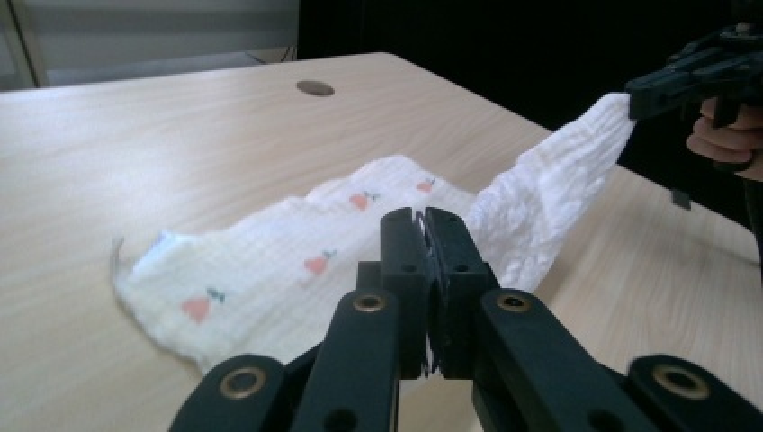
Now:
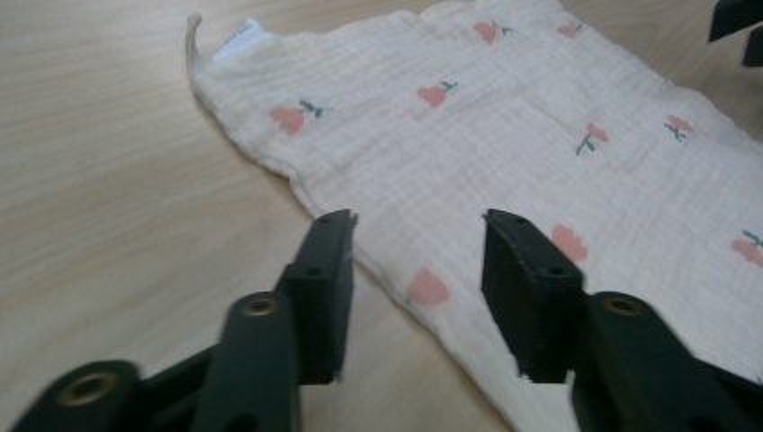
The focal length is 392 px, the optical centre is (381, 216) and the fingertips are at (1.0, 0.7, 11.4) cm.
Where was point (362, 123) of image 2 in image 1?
[258, 300]
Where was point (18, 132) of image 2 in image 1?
out of view
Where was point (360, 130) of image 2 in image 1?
[257, 307]
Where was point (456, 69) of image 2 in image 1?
[335, 238]
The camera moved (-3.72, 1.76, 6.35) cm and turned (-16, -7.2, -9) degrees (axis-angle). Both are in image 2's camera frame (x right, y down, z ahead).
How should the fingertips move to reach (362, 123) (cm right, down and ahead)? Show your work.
In image 1: (258, 300)
Lens distortion: small
Without the rotation = (258, 300) rotated by (16, 7.2, 9) degrees = (309, 173)
Disparity in x = 309 − 362 = -53 px
Pixels from centre = 309 − 381 = -72 px
Depth = (focal length × move right − pixels from centre × move ahead) ÷ disparity = (392 × (-3.72) − (-72) × 6.35) ÷ (-53) = (-1458.24 − (-457.2)) ÷ (-53) = -1001.04 ÷ (-53) = 18.9 cm
Right of the camera = (x − centre x) × depth ÷ focal length = (362 − 381) × 18.9 ÷ 392 = -0.9 cm
Down from the camera = (y − centre y) × depth ÷ focal length = (123 − 216) × 18.9 ÷ 392 = -4.5 cm
Offset = (right, down, depth) − fingertips = (-0.9, -4.5, 18.9) − (1.0, 0.7, 11.4) = (-1.9, -5.2, 7.5) cm
Would the fingertips close on that exact spot? no
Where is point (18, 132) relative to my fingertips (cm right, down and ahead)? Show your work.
In image 1: out of view, so can't triangulate
Estimated depth ≈ 14.4 cm
Right of the camera ≈ -13.5 cm
Down from the camera ≈ -3.1 cm
Offset = (right, down, depth) − fingertips = (-13.5, -3.1, 14.4) − (1.0, 0.7, 11.4) = (-14.5, -3.8, 3.0) cm
Would the fingertips close on that exact spot? no
